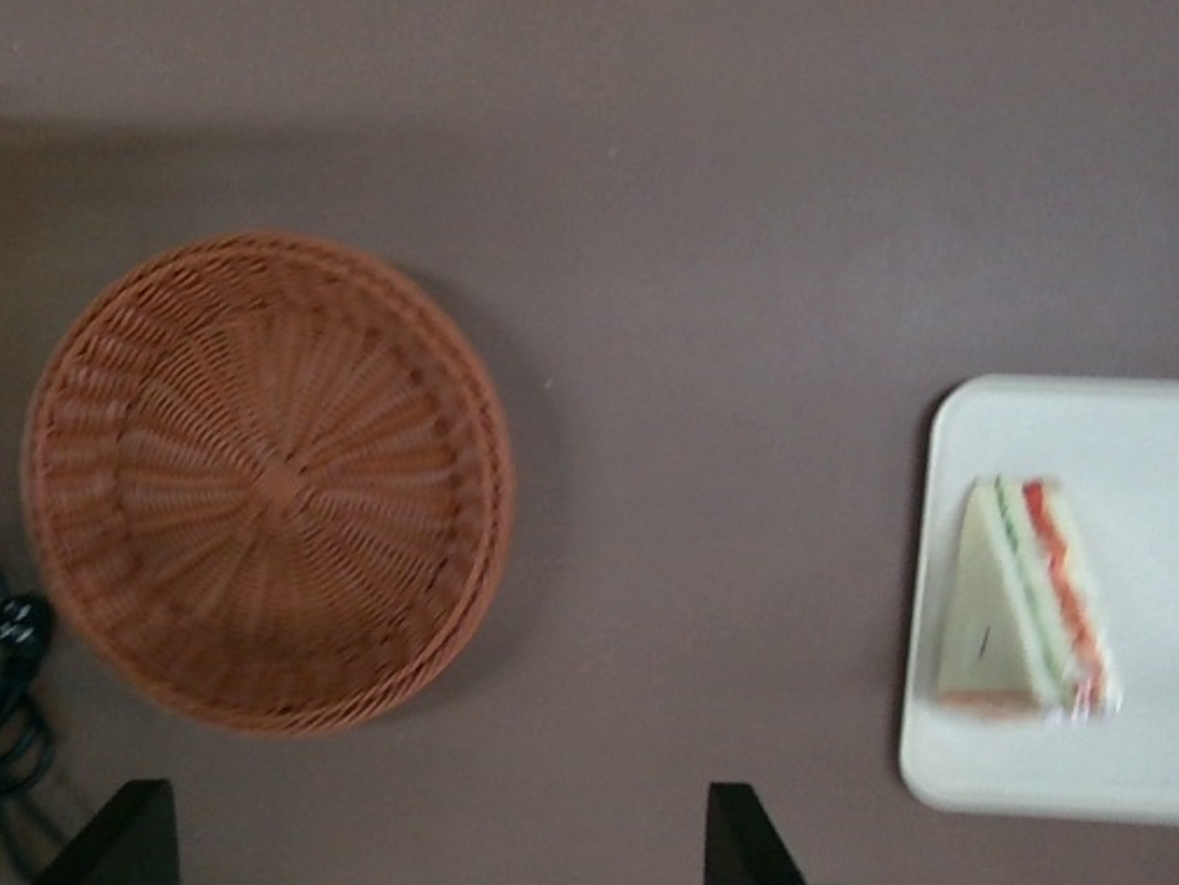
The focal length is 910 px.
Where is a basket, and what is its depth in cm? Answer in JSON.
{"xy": [267, 470], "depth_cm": 56.1}
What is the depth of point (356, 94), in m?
0.540
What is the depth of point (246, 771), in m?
0.602
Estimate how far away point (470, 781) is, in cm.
59.2
